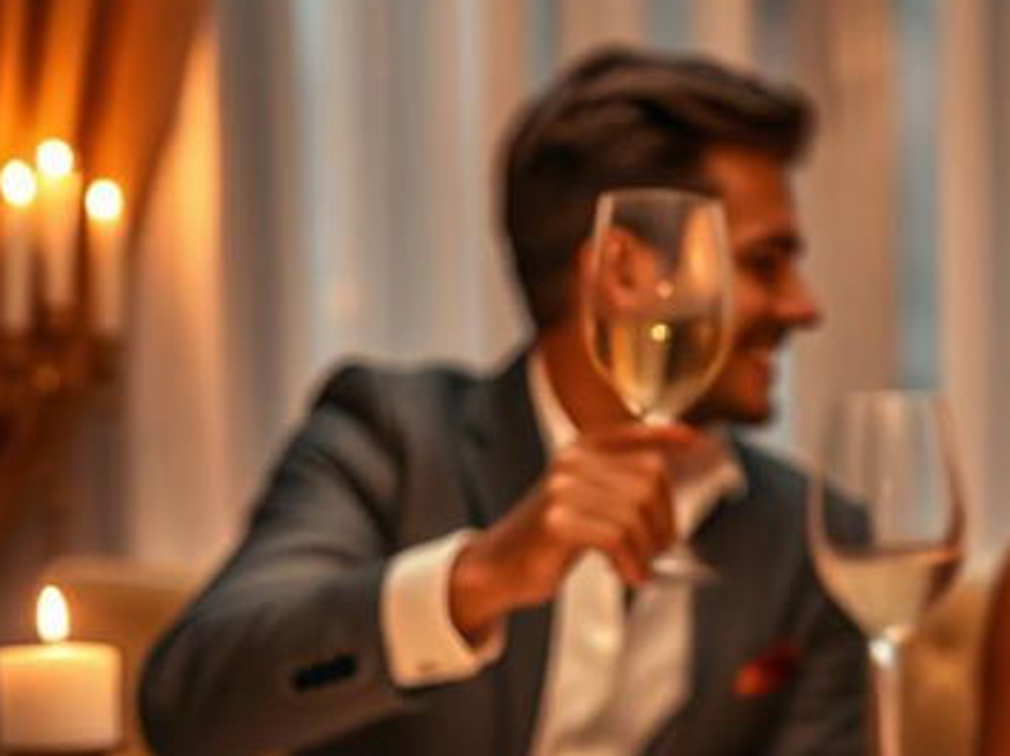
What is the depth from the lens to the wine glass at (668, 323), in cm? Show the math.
Opposite edges: (658, 190), (658, 429)
Physical span across the view ≈ 14.9 cm
Apparent span = 429 - 190 = 239 px
Focal length ≈ 2580 px
Distance = focal length × physical span / apparent span = 2580 × 14.9 / 239 = 160.8 cm
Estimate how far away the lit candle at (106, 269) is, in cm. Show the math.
Opposite edges: (103, 178), (110, 340)
Physical span across the view ≈ 22.7 cm
Apparent span = √((110 - 103)² + (340 - 178)²) = 162 px
Distance = focal length × physical span / apparent span = 2580 × 22.7 / 162 = 361.5 cm
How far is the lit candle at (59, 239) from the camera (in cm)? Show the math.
Opposite edges: (54, 139), (63, 316)
Physical span across the view ≈ 24.6 cm
Apparent span = √((63 - 54)² + (316 - 139)²) = 177 px
Distance = focal length × physical span / apparent span = 2580 × 24.6 / 177 = 358.6 cm
